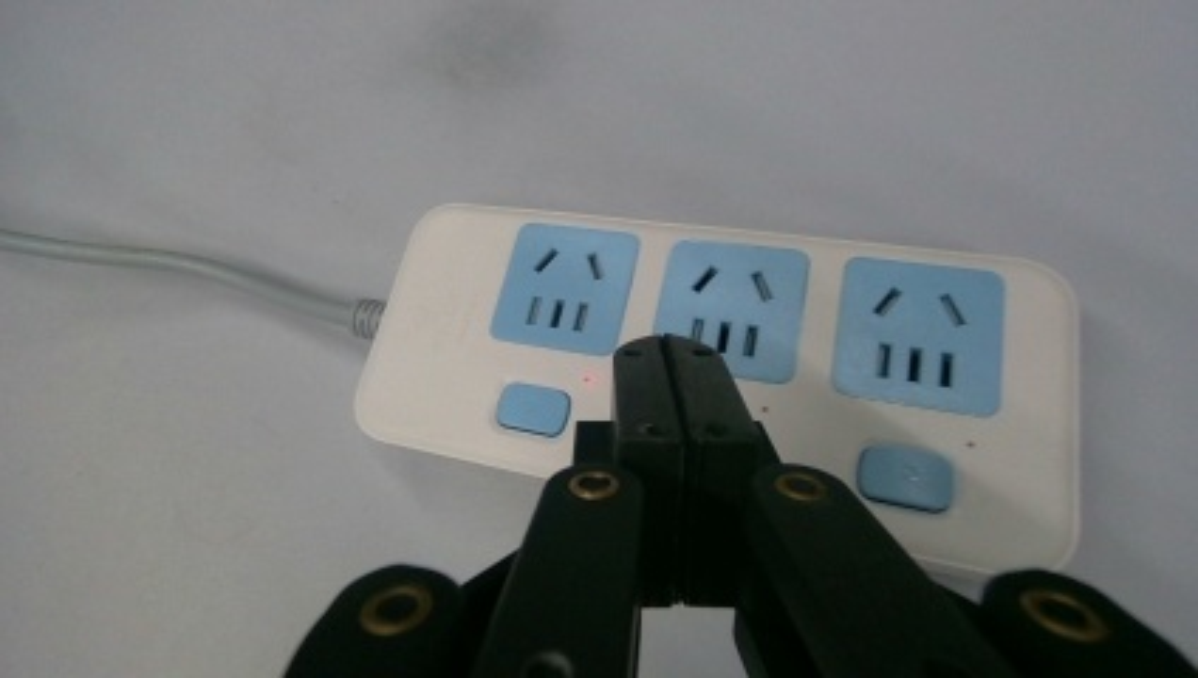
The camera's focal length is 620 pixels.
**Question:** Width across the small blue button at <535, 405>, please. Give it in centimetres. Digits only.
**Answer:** 1.1

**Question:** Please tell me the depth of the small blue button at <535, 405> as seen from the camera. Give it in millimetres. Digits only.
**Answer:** 149

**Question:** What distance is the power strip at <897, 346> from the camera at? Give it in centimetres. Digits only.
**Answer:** 13.6

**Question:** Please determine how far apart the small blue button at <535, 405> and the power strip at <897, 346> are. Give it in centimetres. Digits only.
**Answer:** 8.4

